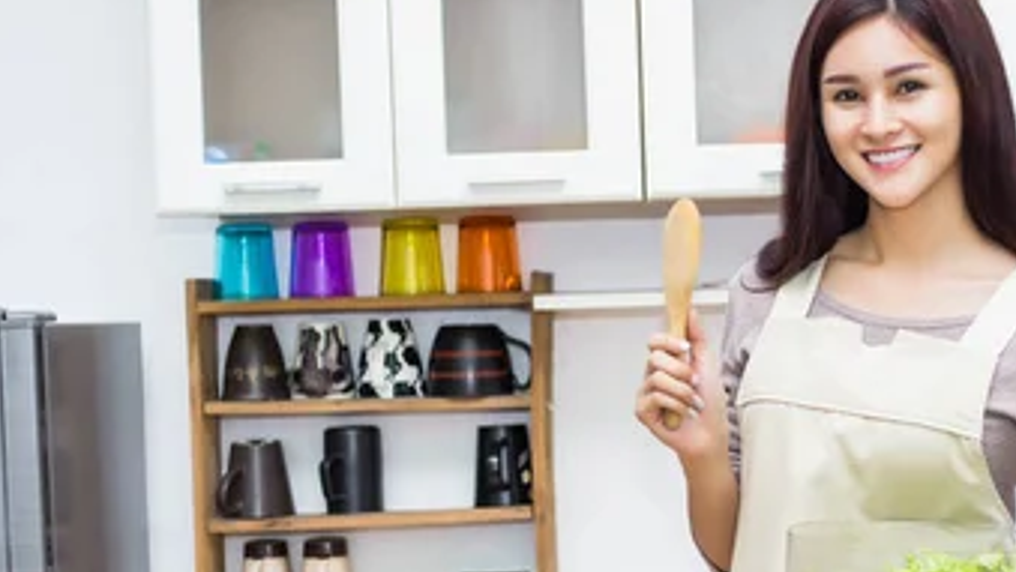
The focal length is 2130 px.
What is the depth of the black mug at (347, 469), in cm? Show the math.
Edges: (351, 424), (351, 514)
Actual size ≈ 12.9 cm
Size in pixels = 514 - 424 = 90 px
Distance from the camera = focal length × actual size / size in pixels = 2130 × 12.9 / 90 = 305.3 cm
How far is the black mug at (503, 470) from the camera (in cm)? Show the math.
Edges: (503, 424), (503, 506)
Actual size ≈ 11.8 cm
Size in pixels = 506 - 424 = 82 px
Distance from the camera = focal length × actual size / size in pixels = 2130 × 11.8 / 82 = 306.5 cm
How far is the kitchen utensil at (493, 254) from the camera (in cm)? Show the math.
Edges: (489, 215), (489, 293)
Actual size ≈ 11.0 cm
Size in pixels = 293 - 215 = 78 px
Distance from the camera = focal length × actual size / size in pixels = 2130 × 11.0 / 78 = 300.4 cm
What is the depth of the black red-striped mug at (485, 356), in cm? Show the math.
Edges: (429, 352), (530, 352)
Actual size ≈ 14.2 cm
Size in pixels = 530 - 429 = 101 px
Distance from the camera = focal length × actual size / size in pixels = 2130 × 14.2 / 101 = 299.5 cm
